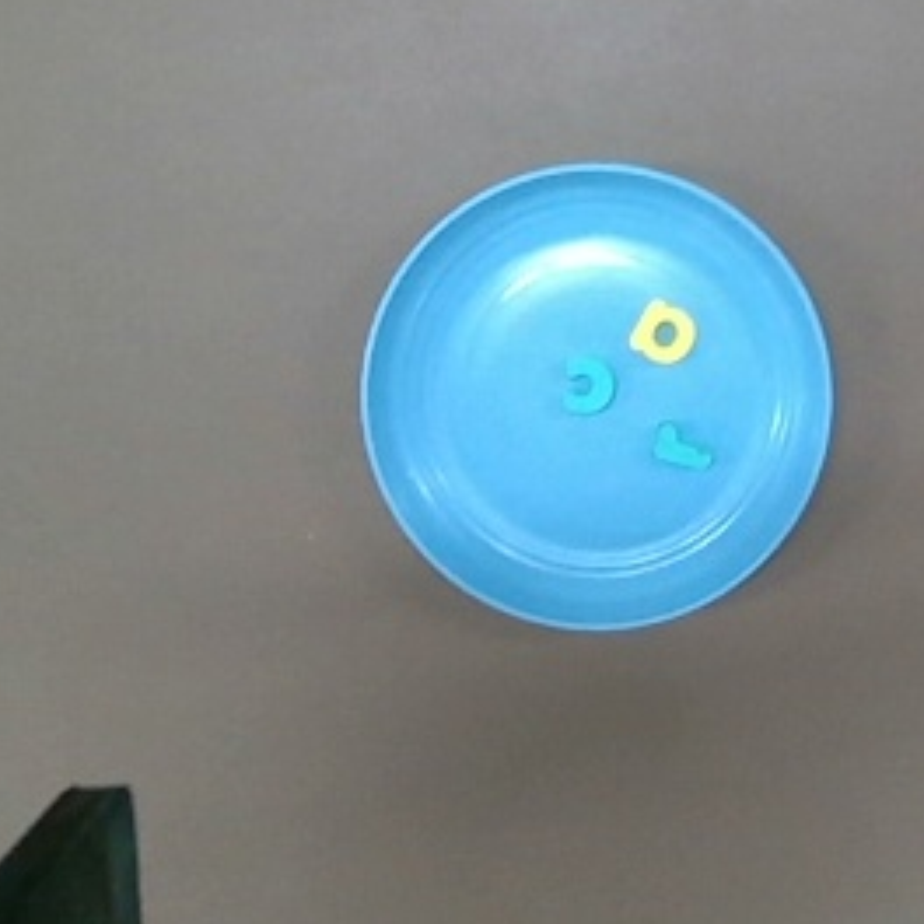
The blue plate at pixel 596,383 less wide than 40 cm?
yes
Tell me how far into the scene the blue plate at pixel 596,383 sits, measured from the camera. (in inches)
about 23.0 in
